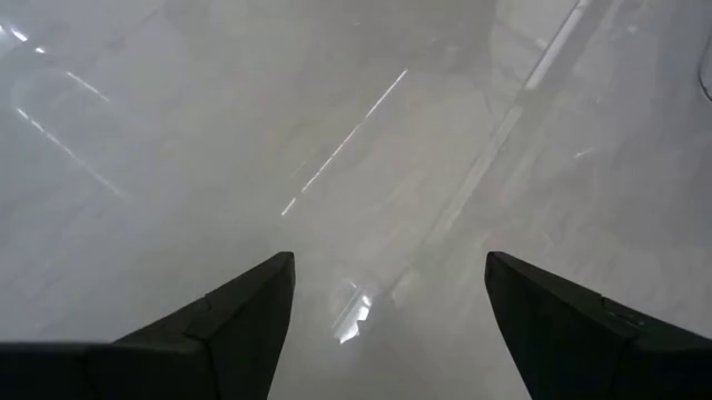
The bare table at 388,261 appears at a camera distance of 0.173 metres.
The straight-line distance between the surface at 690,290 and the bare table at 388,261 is 0.173 metres.
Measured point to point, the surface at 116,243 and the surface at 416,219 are 0.137 metres apart.
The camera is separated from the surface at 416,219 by 0.182 metres.
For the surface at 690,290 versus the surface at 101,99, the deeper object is the surface at 690,290.
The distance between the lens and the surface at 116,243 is 0.155 metres.
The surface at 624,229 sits 0.203 metres from the camera.
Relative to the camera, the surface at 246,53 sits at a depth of 0.194 metres.
